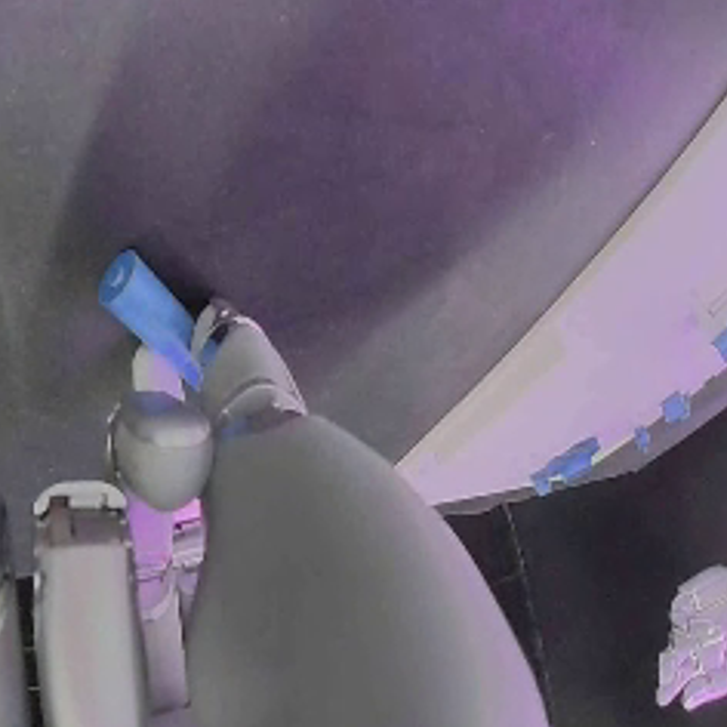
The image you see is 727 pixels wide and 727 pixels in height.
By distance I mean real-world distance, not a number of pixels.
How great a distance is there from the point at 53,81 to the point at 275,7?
46 mm

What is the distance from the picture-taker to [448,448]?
0.928 ft

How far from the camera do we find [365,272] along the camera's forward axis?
0.141m

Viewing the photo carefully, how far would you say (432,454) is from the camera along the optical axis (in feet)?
0.927

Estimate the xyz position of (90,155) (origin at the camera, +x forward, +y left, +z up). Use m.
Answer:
(0.077, 0.058, 0.041)

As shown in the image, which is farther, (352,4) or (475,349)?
(475,349)

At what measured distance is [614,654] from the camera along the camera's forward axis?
85.5cm

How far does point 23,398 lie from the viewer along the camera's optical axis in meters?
0.115

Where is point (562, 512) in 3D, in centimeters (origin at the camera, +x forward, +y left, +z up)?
(102.3, -53.4, -28.9)

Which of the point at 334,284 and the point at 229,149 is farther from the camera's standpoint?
the point at 334,284

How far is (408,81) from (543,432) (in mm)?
292

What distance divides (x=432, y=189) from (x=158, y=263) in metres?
0.082

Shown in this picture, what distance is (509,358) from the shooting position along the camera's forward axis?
0.221 metres

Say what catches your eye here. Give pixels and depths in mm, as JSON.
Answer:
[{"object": "small blue peg", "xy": [143, 297], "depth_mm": 98}]

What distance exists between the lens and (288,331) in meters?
0.150

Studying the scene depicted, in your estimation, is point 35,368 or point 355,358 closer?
point 35,368

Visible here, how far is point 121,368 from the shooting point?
12.8cm

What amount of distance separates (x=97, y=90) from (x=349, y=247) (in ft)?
0.264
